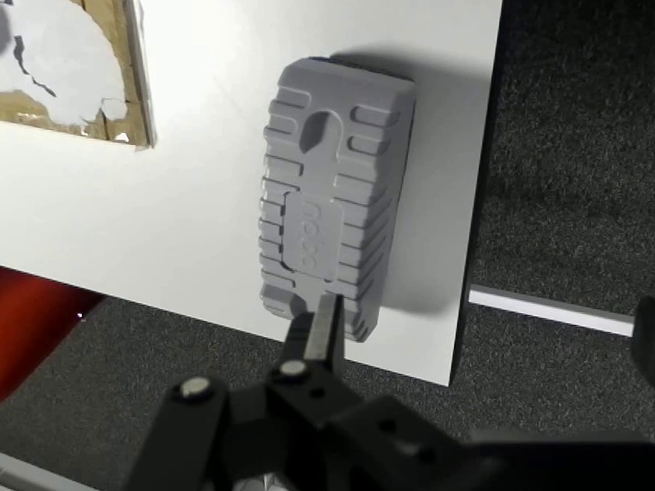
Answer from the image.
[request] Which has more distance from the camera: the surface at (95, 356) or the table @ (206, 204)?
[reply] Of the table @ (206, 204) and the surface at (95, 356), the more remote from the camera is the surface at (95, 356).
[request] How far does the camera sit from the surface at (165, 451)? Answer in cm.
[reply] The distance from the camera to the surface at (165, 451) is 9.1 cm.
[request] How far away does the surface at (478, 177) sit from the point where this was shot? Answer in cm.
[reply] In camera coordinates, the surface at (478, 177) has a depth of 25.6 cm.
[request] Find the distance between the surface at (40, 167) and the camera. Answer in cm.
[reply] The surface at (40, 167) sits 37.9 cm from the camera.
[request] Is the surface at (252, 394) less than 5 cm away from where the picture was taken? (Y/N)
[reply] N
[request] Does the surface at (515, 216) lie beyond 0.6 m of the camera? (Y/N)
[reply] Y
